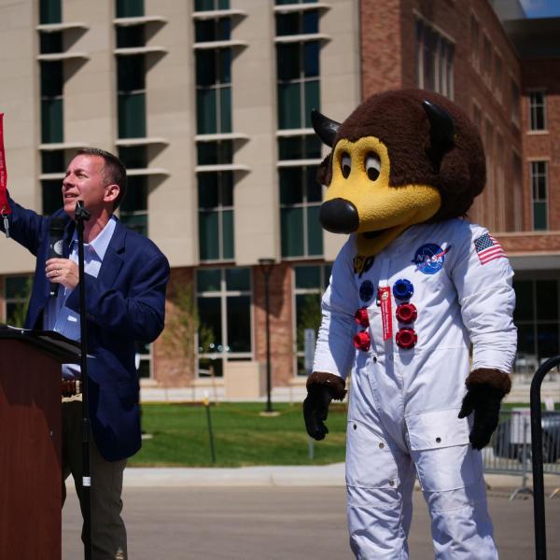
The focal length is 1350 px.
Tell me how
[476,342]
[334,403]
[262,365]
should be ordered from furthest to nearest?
1. [262,365]
2. [334,403]
3. [476,342]

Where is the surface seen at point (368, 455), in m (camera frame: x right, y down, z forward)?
(0.37, 0.73, 5.60)

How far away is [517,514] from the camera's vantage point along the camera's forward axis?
12.2m

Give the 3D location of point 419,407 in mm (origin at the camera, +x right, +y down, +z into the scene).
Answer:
(570, 521, 5508)

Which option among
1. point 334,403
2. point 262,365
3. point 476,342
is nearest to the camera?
point 476,342

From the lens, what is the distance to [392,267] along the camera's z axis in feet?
18.7

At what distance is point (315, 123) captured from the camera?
6.31m

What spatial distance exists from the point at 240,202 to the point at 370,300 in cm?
3691

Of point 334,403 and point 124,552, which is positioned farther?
point 334,403

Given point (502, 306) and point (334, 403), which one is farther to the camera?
point (334, 403)

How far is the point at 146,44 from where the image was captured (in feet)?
142

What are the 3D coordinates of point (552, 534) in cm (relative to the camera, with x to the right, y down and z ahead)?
(214, 200, 1061)

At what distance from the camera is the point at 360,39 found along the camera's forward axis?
41688 mm

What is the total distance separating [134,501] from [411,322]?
8.67 m

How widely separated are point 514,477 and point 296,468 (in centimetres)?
269

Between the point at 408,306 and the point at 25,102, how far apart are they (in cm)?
3981

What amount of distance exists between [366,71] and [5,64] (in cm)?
1201

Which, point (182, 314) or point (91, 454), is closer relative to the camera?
point (91, 454)

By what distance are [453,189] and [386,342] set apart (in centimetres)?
71

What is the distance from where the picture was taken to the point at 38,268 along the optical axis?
6004mm

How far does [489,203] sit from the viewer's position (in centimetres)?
5225

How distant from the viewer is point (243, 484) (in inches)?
611

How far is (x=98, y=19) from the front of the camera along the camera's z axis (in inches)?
1709
